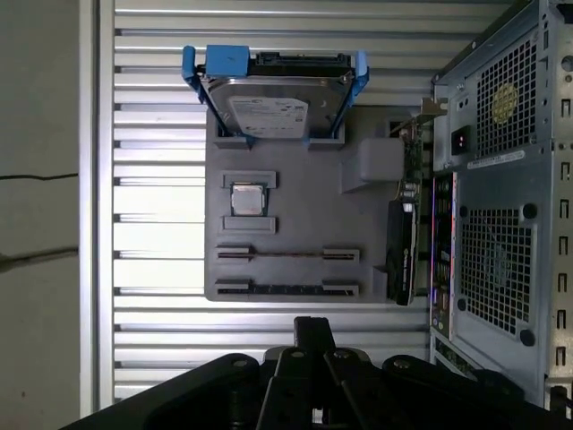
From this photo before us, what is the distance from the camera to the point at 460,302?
0.311 meters

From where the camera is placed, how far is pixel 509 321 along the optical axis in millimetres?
244

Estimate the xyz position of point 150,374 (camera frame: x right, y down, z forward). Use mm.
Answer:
(-148, 169, 381)

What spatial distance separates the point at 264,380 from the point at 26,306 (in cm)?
140.1

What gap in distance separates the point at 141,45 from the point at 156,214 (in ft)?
0.597

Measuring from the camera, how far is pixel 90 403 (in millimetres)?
376

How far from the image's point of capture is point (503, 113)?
0.277 m

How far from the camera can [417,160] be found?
30.2cm

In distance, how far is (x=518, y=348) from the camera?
234 mm

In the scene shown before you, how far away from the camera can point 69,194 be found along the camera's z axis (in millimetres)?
1177

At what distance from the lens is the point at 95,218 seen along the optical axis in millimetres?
379

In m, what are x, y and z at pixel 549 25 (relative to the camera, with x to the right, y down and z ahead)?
(0.158, -0.117, 0.211)

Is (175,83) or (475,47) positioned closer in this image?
(475,47)

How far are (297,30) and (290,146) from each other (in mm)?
127

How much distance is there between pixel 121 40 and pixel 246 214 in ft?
0.757

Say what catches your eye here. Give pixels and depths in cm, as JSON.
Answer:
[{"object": "ram", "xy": [286, 255], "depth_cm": 36.8}, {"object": "processor chip", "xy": [248, 200], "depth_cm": 36.2}, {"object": "expansion card", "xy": [403, 252], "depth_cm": 30.0}]

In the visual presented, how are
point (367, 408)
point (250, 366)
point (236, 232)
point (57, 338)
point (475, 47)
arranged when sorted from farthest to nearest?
point (57, 338), point (236, 232), point (475, 47), point (250, 366), point (367, 408)

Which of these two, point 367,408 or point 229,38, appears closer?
point 367,408
